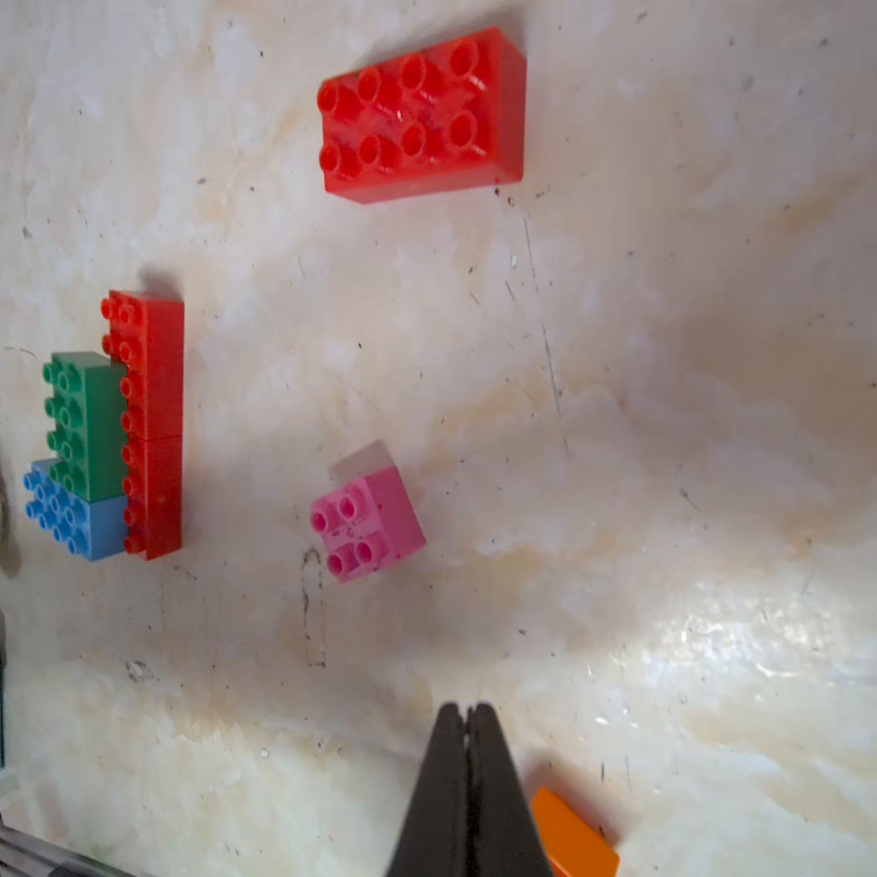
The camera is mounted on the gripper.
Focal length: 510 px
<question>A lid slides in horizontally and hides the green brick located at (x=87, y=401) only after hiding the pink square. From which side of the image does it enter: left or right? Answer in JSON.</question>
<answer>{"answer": "right"}</answer>
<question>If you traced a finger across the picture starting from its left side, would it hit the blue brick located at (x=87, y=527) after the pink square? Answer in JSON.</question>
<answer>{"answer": "no"}</answer>
